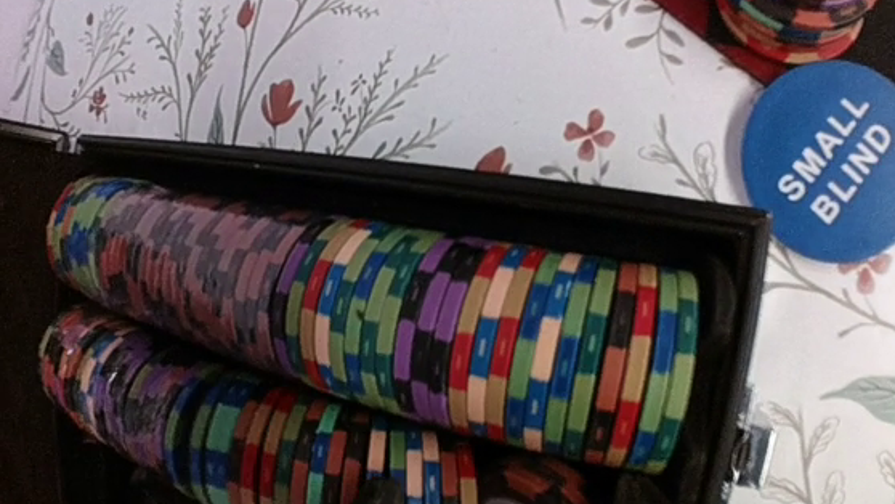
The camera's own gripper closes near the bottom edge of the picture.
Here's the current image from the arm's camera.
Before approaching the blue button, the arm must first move 7.6cm right and 5.5cm up.
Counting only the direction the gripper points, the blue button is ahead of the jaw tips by 4.6cm.
